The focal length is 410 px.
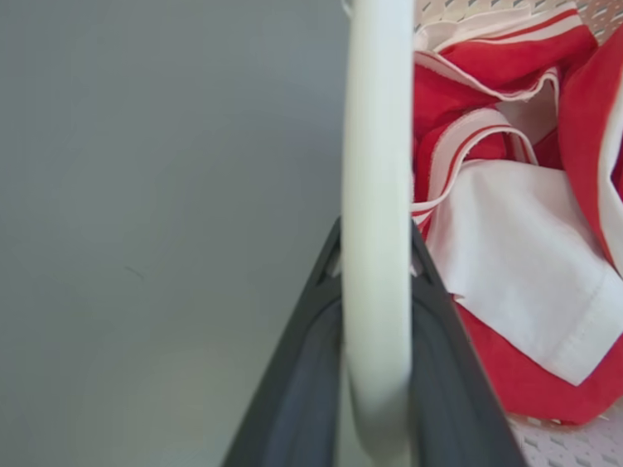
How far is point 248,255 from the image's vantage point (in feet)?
0.864

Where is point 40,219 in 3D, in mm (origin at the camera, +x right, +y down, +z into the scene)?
(-158, -9, 252)

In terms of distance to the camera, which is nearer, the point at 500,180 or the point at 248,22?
the point at 500,180

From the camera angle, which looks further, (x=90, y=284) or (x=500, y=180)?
(x=90, y=284)

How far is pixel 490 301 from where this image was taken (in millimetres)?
164

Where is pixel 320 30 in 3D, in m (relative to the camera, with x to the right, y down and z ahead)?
(0.005, -0.131, 0.250)

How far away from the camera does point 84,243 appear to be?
25.5cm

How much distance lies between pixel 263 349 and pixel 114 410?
96mm

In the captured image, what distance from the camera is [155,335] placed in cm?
26.5

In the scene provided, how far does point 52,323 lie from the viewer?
0.259 metres

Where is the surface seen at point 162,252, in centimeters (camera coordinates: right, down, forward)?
(-9.0, 1.1, 25.9)

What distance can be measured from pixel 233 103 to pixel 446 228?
15.9 centimetres

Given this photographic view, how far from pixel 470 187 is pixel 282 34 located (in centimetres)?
16.4

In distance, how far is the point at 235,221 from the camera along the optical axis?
26.1 centimetres

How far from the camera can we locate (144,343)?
0.868 feet

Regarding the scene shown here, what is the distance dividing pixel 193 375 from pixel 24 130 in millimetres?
177

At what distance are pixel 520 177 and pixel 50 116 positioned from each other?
25.8 cm

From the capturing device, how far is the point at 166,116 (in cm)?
25.0

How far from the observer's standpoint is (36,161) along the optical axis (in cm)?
24.8

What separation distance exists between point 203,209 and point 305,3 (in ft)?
0.476

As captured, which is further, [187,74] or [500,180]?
[187,74]
